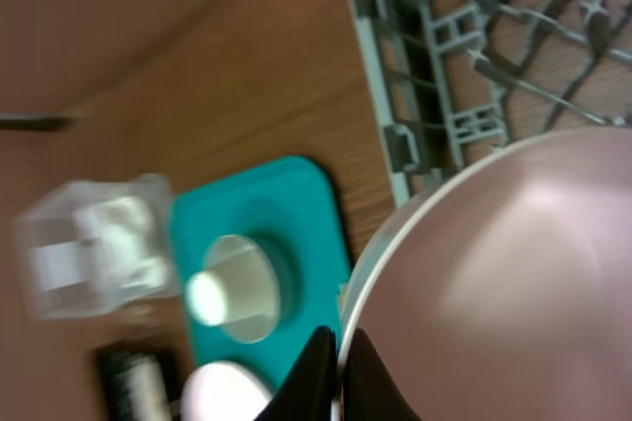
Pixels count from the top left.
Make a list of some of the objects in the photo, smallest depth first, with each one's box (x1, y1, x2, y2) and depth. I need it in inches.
1. white cup: [186, 235, 280, 343]; 14.7 in
2. teal tray: [169, 157, 350, 389]; 16.3 in
3. clear plastic container: [16, 174, 178, 318]; 29.2 in

